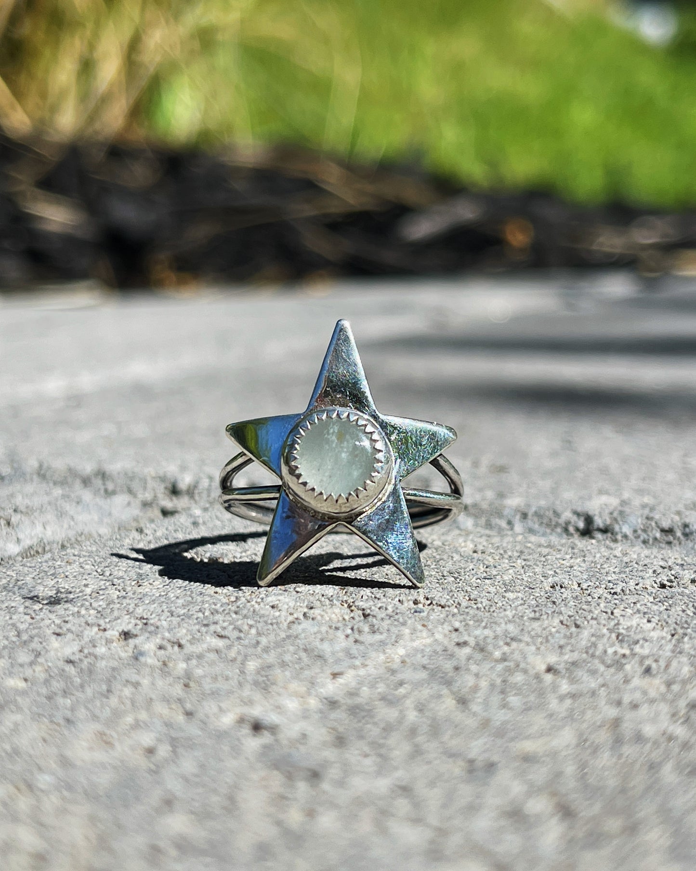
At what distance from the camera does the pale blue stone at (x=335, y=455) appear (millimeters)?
115

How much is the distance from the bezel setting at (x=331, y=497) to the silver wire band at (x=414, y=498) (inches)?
0.3

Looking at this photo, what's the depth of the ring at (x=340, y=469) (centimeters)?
11.4

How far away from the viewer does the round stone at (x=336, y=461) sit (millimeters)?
115

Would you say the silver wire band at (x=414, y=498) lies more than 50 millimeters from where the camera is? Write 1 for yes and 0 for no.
1

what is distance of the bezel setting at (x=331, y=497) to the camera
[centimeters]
11.4

